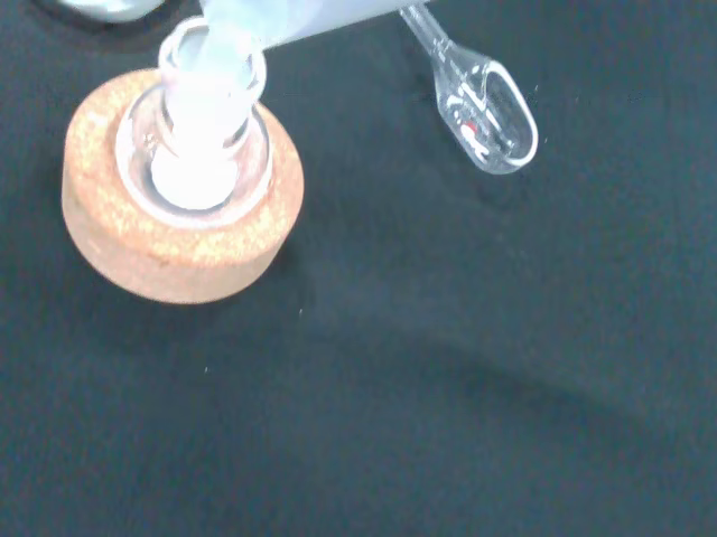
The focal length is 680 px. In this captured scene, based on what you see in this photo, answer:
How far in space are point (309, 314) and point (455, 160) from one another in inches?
4.65

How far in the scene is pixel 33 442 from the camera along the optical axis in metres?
0.20

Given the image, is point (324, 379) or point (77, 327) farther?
point (324, 379)

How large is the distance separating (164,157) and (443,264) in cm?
13.0

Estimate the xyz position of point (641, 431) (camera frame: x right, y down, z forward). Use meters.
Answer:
(0.122, 0.071, 0.301)

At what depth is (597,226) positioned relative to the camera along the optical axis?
0.35 meters

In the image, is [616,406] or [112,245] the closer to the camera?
[112,245]

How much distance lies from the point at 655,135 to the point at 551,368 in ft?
0.63

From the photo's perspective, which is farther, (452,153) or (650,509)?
(452,153)

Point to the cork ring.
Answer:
(180,214)

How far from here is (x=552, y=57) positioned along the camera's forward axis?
401mm

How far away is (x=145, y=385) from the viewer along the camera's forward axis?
222 mm

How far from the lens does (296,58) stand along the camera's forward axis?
315mm

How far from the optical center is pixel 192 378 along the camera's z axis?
9.01 inches

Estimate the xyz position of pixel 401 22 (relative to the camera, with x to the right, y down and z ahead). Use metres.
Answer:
(0.021, -0.128, 0.357)

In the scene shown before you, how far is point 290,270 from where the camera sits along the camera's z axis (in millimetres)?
263

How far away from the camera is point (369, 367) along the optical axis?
10.18 inches

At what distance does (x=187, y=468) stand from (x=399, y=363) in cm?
8.9
